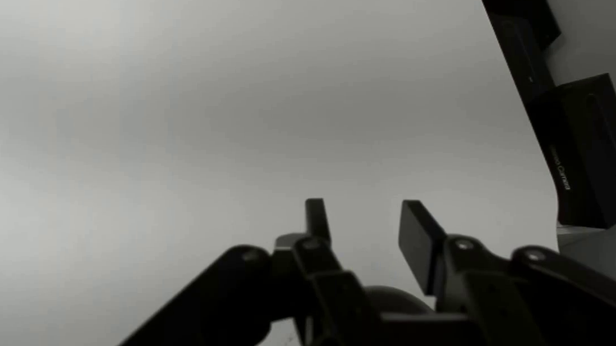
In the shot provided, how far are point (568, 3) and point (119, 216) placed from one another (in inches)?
33.17

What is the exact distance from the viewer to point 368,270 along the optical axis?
1.141ft

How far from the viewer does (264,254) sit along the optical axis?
12.0 centimetres

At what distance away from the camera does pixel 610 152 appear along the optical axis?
1.975 ft

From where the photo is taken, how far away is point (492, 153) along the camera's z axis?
45.2cm

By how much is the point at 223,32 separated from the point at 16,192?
238mm

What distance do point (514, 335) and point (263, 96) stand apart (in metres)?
0.342

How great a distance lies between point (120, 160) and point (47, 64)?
0.364 feet

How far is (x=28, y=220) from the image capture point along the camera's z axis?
0.286 m

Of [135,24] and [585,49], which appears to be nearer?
[135,24]

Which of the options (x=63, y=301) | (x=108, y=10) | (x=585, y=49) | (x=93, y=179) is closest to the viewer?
(x=63, y=301)

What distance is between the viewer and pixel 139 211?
1.026 ft

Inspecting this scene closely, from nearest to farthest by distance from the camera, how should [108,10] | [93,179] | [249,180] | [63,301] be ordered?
1. [63,301]
2. [93,179]
3. [249,180]
4. [108,10]

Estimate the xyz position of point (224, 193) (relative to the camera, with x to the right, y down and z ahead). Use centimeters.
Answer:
(-7.0, 1.7, 34.0)

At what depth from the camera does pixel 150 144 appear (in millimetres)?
340

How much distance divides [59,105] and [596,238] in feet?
2.590

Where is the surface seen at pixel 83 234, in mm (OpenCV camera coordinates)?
(-163, 45, 293)

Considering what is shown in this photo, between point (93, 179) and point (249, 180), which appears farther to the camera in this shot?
point (249, 180)

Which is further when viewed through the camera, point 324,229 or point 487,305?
point 324,229

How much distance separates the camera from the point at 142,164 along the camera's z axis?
0.330m

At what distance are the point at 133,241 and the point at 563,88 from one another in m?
0.633

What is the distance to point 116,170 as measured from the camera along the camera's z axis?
0.322m

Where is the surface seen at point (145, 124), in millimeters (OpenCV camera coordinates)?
(-139, -41, 346)
